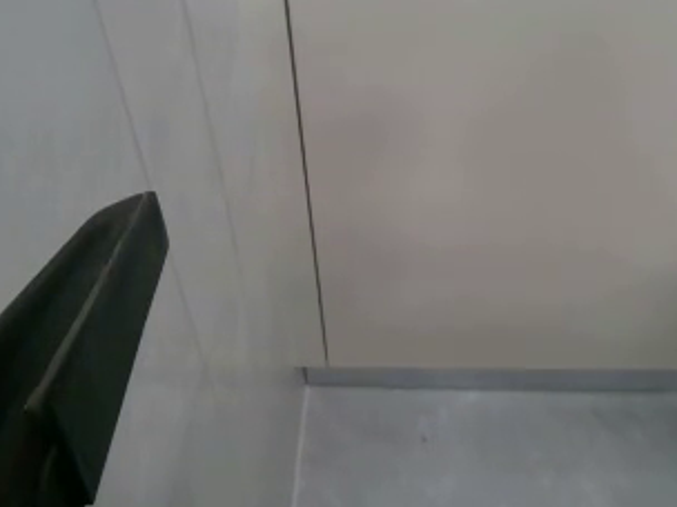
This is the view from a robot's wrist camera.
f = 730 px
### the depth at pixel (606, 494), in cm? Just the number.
74.4

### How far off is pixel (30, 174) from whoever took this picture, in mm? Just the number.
213

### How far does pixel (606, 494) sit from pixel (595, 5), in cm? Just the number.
52.0

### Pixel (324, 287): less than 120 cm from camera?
yep

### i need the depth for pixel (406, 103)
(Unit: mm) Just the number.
504

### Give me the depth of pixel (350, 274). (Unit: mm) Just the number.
640

